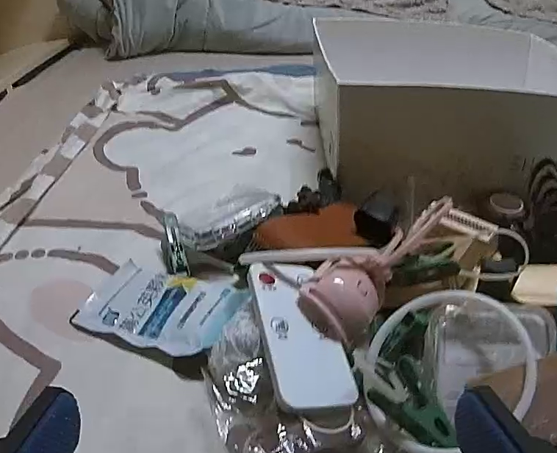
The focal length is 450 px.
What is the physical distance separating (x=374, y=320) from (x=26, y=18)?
3.602 feet

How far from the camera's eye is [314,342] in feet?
0.682

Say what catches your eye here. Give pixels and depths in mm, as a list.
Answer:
- white open box (480,110): 308 mm
- white remote (304,348): 203 mm

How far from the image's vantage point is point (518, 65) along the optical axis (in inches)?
20.84

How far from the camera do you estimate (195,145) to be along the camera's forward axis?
479 mm

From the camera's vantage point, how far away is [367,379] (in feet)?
0.635

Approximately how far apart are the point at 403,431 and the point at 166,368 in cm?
12.9

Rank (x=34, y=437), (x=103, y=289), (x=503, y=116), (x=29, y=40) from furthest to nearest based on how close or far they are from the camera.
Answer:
1. (x=29, y=40)
2. (x=503, y=116)
3. (x=103, y=289)
4. (x=34, y=437)

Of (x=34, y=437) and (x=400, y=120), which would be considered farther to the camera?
(x=400, y=120)

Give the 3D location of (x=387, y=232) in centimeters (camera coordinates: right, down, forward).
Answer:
(7.0, 0.3, 28.6)

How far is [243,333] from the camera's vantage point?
0.696 ft

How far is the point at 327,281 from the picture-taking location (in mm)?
225

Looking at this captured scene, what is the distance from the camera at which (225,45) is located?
0.834 m

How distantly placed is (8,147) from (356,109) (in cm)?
43.9

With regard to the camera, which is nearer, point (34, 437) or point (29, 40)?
point (34, 437)

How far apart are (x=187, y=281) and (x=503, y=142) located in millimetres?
261

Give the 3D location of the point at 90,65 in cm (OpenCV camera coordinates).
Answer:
(-36.6, -32.4, 79.6)

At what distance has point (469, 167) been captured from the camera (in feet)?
1.110
